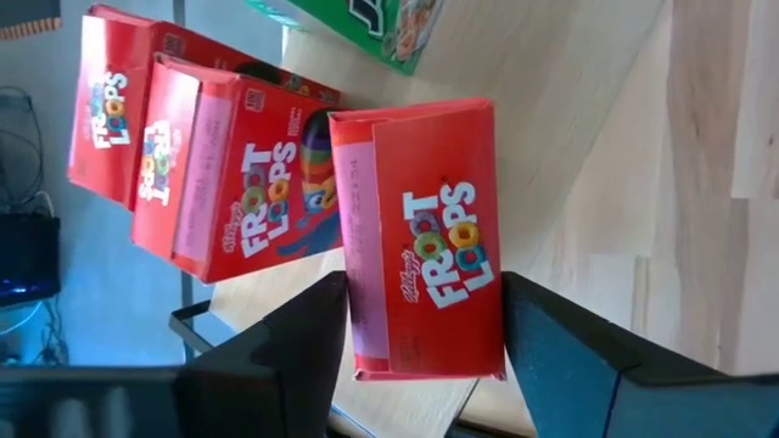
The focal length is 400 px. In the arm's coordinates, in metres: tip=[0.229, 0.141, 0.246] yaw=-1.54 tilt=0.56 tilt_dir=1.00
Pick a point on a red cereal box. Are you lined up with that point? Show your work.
Red cereal box: at (425, 274)
Going straight down, the gripper lands at: (428, 291)
Gap right in the picture ≈ 0.004 m
Gap up in the picture ≈ 0.008 m
Picture right, in the arm's axes = (cos(yaw), sin(yaw)) = (cos(-1.54), sin(-1.54)) = (0.031, -1.000)
Picture up, in the arm's axes = (-sin(yaw), cos(yaw)) = (1.000, 0.031)
Move = gap right × picture right + gap up × picture up = 0.004 × (0.031, -1.000) + 0.008 × (1.000, 0.031) = (0.008, -0.004) m
New position = tip + move = (0.229, 0.141) + (0.008, -0.004) = (0.237, 0.137) m
Length of the move = √(0.008² + (-0.004)²) = 0.009 m
Lined up (within 0.02 m)? 0.009 < 0.02, so yes
